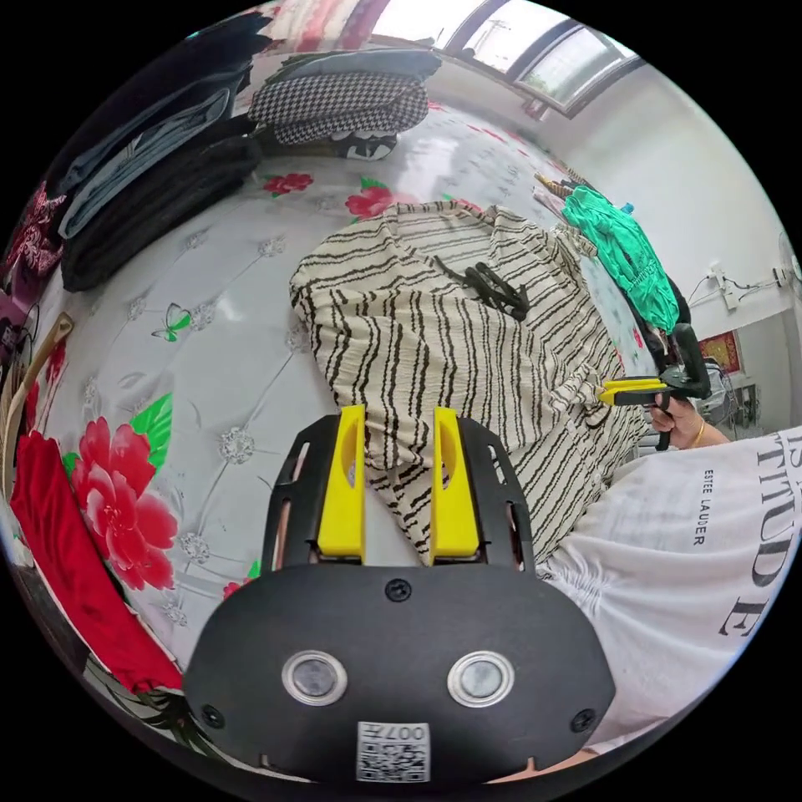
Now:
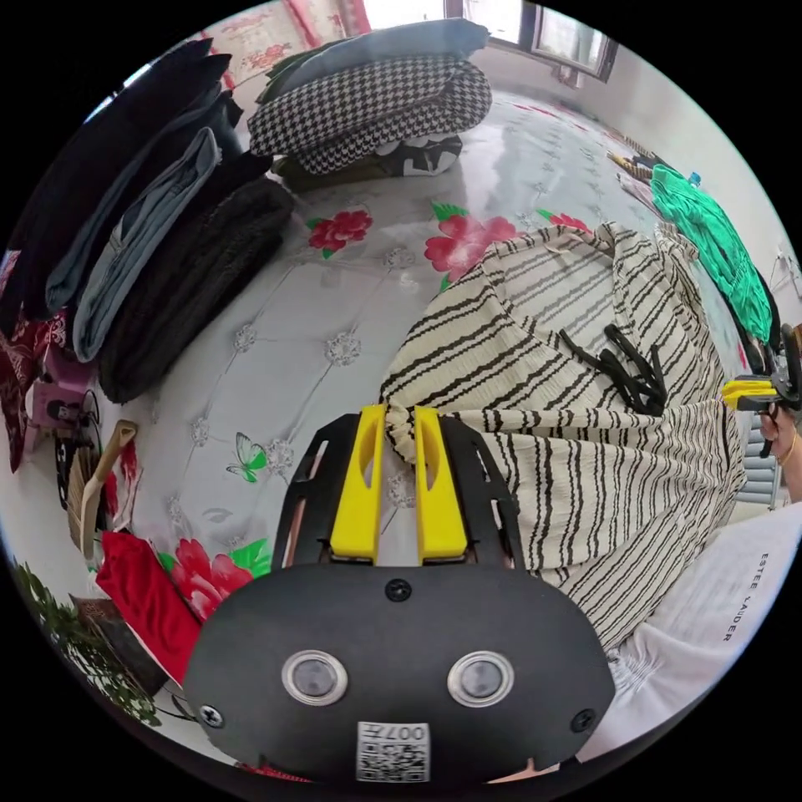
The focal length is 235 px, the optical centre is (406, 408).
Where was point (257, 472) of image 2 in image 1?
[179, 331]
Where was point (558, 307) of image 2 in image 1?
[438, 246]
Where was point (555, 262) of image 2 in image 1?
[443, 223]
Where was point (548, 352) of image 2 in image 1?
[423, 267]
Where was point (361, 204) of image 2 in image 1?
[308, 170]
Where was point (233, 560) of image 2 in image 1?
[133, 428]
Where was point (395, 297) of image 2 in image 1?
[317, 224]
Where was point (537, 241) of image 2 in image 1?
[432, 208]
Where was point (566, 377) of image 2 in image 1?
[437, 283]
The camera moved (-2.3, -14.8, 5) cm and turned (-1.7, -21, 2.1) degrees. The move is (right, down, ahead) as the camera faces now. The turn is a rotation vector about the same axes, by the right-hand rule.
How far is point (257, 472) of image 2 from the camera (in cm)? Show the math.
Match in image 1: (179, 331)
Lens distortion: too large to triangulate
Depth by eye ≈ 20.6 cm
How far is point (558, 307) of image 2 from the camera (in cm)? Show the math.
Match in image 1: (438, 246)
Lens distortion: too large to triangulate
Depth by eye ≈ 21.7 cm
